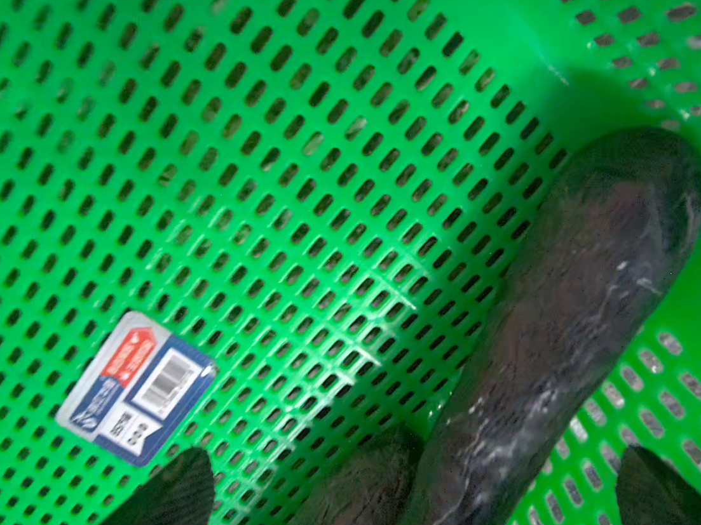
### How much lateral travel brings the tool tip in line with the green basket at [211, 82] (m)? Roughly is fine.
Left 0.06 meters

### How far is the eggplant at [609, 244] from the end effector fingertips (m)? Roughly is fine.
Approx. 0.07 meters

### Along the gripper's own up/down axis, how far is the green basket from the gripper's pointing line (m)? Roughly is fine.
Up 0.07 meters

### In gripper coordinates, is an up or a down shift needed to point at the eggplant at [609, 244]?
Up

